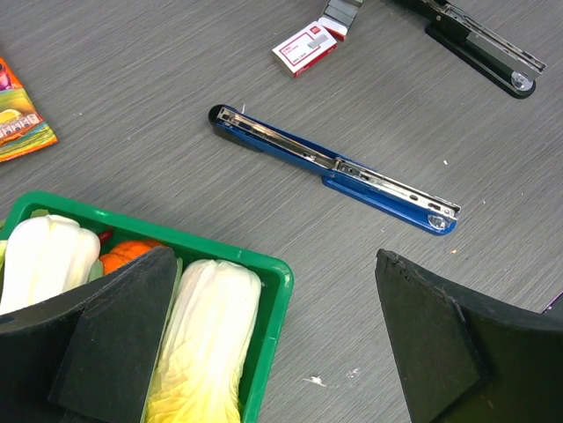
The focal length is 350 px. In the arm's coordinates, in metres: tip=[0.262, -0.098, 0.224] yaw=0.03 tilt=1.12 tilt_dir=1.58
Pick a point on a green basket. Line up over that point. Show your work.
Green basket: at (190, 247)
Where the gripper would land: (265, 278)
Offset right in the picture ≈ -0.063 m
Offset up in the picture ≈ 0.025 m
Picture right, in the arm's axes = (cos(yaw), sin(yaw)) = (cos(0.03), sin(0.03)) = (1.000, 0.030)
Picture up, in the arm's axes = (-sin(yaw), cos(yaw)) = (-0.030, 1.000)
Move = offset right × picture right + offset up × picture up = -0.063 × (1.000, 0.030) + 0.025 × (-0.030, 1.000) = (-0.064, 0.023) m
Target = tip + move = (0.262, -0.098) + (-0.064, 0.023) = (0.198, -0.075) m
Distance to move = √((-0.064)² + 0.023²) = 0.068 m
Lined up already (within 0.02 m)? 0.068 ≥ 0.02, so no
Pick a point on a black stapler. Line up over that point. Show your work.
Black stapler: at (507, 65)
Where the gripper would land: (265, 278)
Offset right in the picture ≈ 0.289 m
Offset up in the picture ≈ 0.254 m
Picture right, in the arm's axes = (cos(yaw), sin(yaw)) = (cos(0.03), sin(0.03)) = (1.000, 0.030)
Picture up, in the arm's axes = (-sin(yaw), cos(yaw)) = (-0.030, 1.000)
Move = offset right × picture right + offset up × picture up = 0.289 × (1.000, 0.030) + 0.254 × (-0.030, 1.000) = (0.281, 0.263) m
Target = tip + move = (0.262, -0.098) + (0.281, 0.263) = (0.543, 0.165) m
Distance to move = √(0.281² + 0.263²) = 0.385 m
Lined up already (within 0.02 m)? 0.385 ≥ 0.02, so no
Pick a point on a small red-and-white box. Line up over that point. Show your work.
Small red-and-white box: at (300, 52)
Where the gripper would land: (265, 278)
Offset right in the picture ≈ 0.038 m
Offset up in the picture ≈ 0.257 m
Picture right, in the arm's axes = (cos(yaw), sin(yaw)) = (cos(0.03), sin(0.03)) = (1.000, 0.030)
Picture up, in the arm's axes = (-sin(yaw), cos(yaw)) = (-0.030, 1.000)
Move = offset right × picture right + offset up × picture up = 0.038 × (1.000, 0.030) + 0.257 × (-0.030, 1.000) = (0.030, 0.258) m
Target = tip + move = (0.262, -0.098) + (0.030, 0.258) = (0.292, 0.160) m
Distance to move = √(0.030² + 0.258²) = 0.260 m
Lined up already (within 0.02 m)? 0.260 ≥ 0.02, so no
